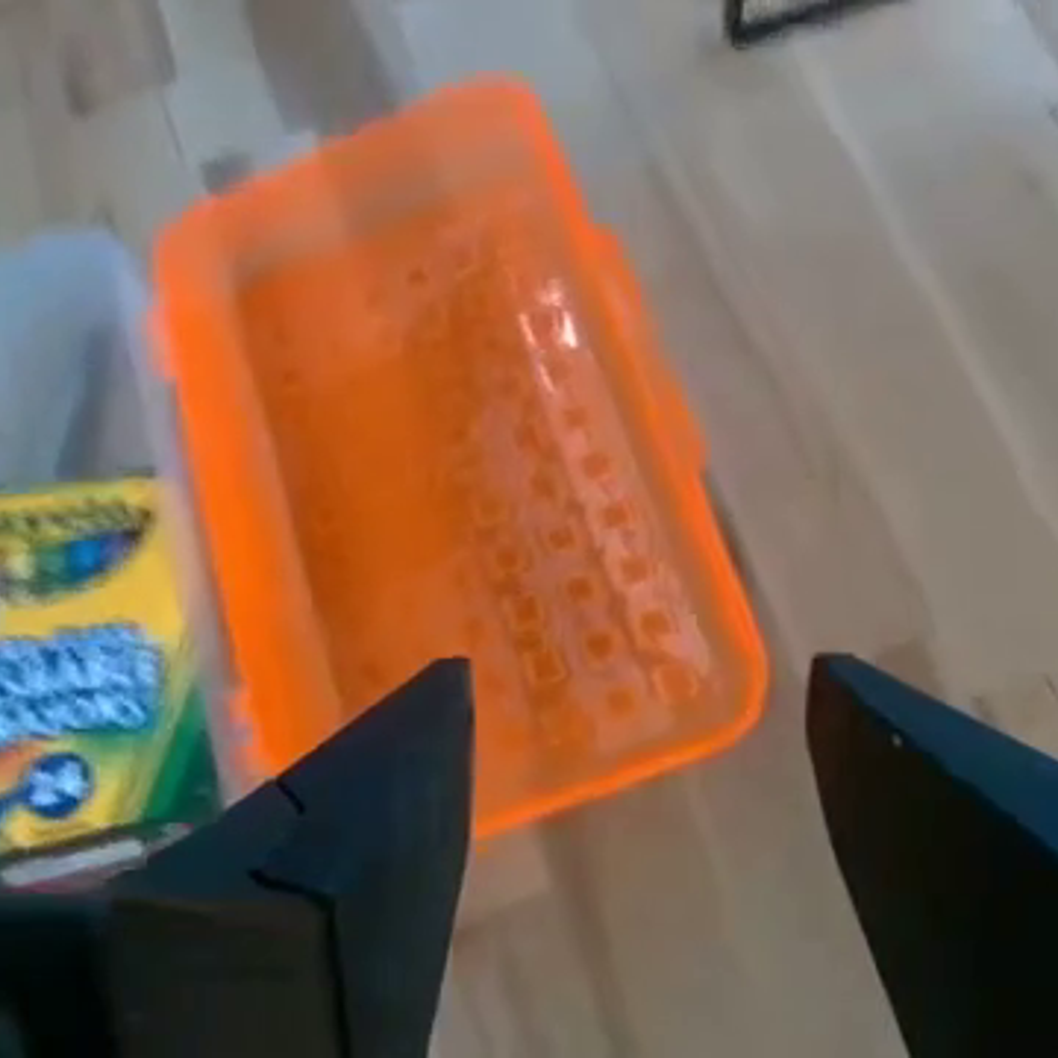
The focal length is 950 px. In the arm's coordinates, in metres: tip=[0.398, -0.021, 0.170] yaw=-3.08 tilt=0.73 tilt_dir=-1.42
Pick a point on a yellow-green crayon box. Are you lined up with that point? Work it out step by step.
Yellow-green crayon box: pixel (39, 739)
Going straight down, the gripper lands at: (645, 819)
Gap right in the picture: about -0.147 m
Gap up in the picture: about 0.014 m
Picture right, in the arm's axes = (cos(yaw), sin(yaw)) = (cos(-3.08), sin(-3.08)) = (-0.998, -0.062)
Picture up, in the arm's axes = (-sin(yaw), cos(yaw)) = (0.062, -0.998)
Move = gap right * picture right + gap up * picture up = -0.147 * (-0.998, -0.062) + 0.014 * (0.062, -0.998) = (0.148, -0.005) m
New position = tip + move = (0.398, -0.021) + (0.148, -0.005) = (0.546, -0.026) m
Length of the move = sqrt(0.148^2 + (-0.005)^2) = 0.148 m
Lined up (within 0.02 m)? 0.148 >= 0.02, so no
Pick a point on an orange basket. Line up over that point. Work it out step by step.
Orange basket: pixel (445, 442)
Going straight down, the gripper lands at: (645, 819)
Gap right in the picture: about -0.062 m
Gap up in the picture: about 0.118 m
Picture right, in the arm's axes = (cos(yaw), sin(yaw)) = (cos(-3.08), sin(-3.08)) = (-0.998, -0.062)
Picture up, in the arm's axes = (-sin(yaw), cos(yaw)) = (0.062, -0.998)
Move = gap right * picture right + gap up * picture up = -0.062 * (-0.998, -0.062) + 0.118 * (0.062, -0.998) = (0.069, -0.114) m
New position = tip + move = (0.398, -0.021) + (0.069, -0.114) = (0.467, -0.135) m
Length of the move = sqrt(0.069^2 + (-0.114)^2) = 0.133 m
Lined up before moving (within 0.02 m)? 0.133 >= 0.02, so no
